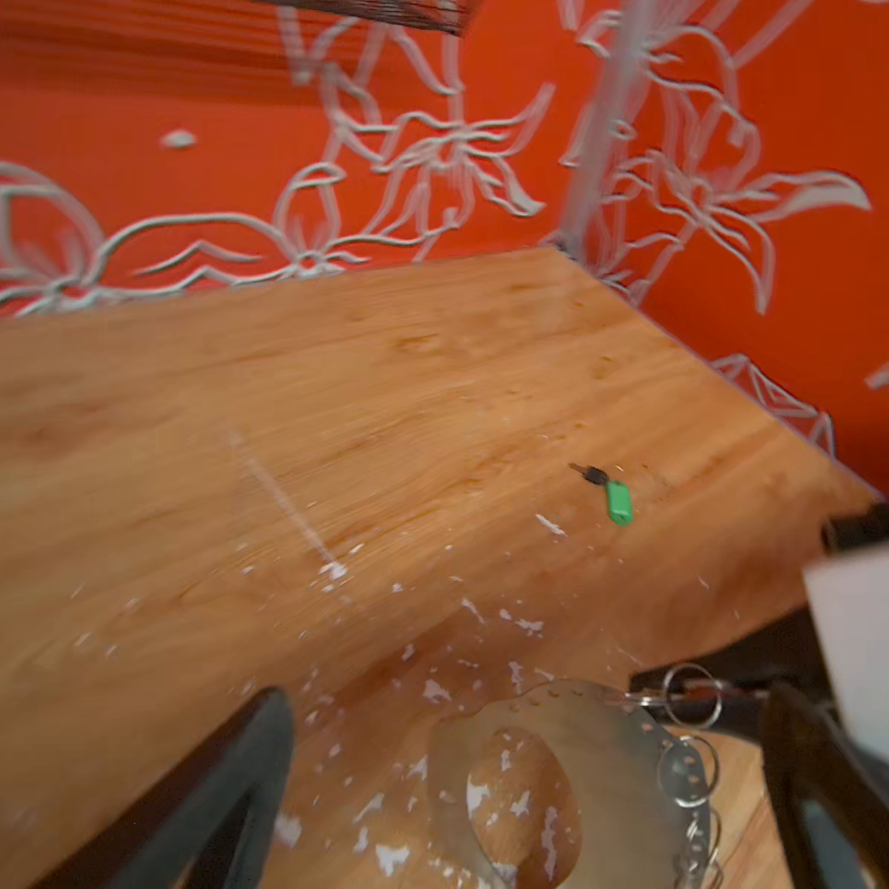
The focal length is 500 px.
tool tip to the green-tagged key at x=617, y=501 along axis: 12.8in
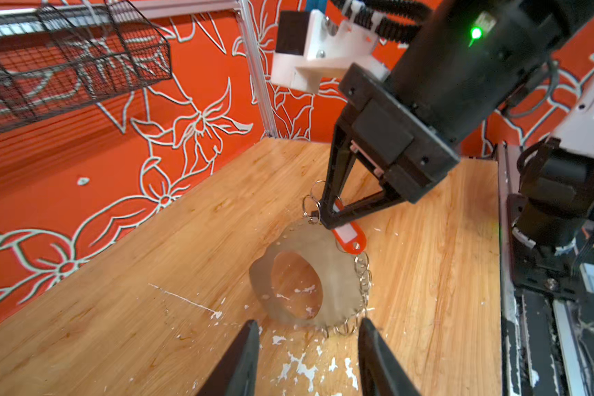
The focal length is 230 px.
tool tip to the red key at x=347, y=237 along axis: 3.6in
